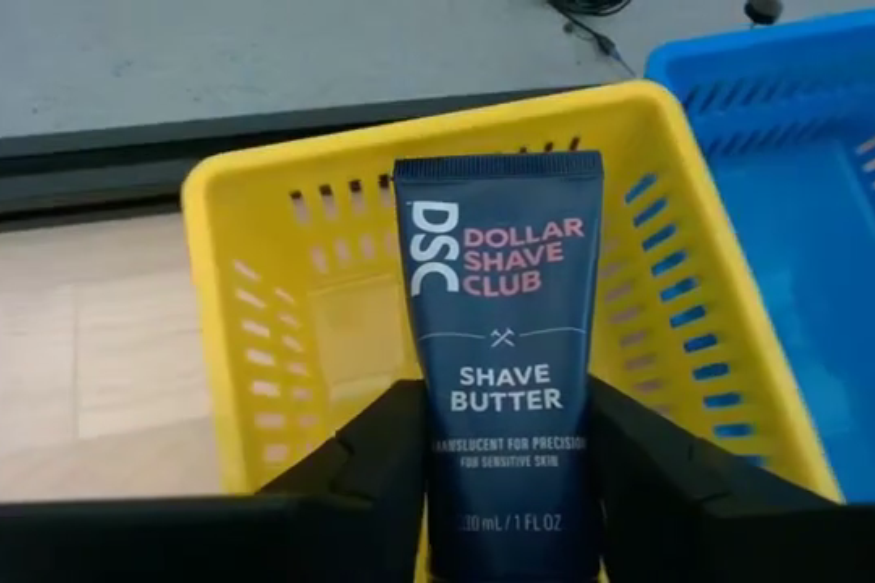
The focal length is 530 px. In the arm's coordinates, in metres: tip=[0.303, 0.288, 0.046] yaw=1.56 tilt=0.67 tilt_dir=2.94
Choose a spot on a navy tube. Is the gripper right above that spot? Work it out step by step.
Navy tube: pixel (495, 339)
Going straight down, the gripper lands at: (495, 390)
Gap right in the image ≈ -0.006 m
Gap up in the image ≈ 0.004 m
Image right, in the arm's axes = (cos(yaw), sin(yaw)) = (cos(1.56), sin(1.56)) = (0.011, 1.000)
Image up, in the arm's axes = (-sin(yaw), cos(yaw)) = (-1.000, 0.011)
Move = gap right × image right + gap up × image up = -0.006 × (0.011, 1.000) + 0.004 × (-1.000, 0.011) = (-0.004, -0.006) m
Target = tip + move = (0.303, 0.288) + (-0.004, -0.006) = (0.299, 0.282) m
Length of the move = √((-0.004)² + (-0.006)²) = 0.007 m
Lined up (within 0.02 m)? 0.007 < 0.02, so yes
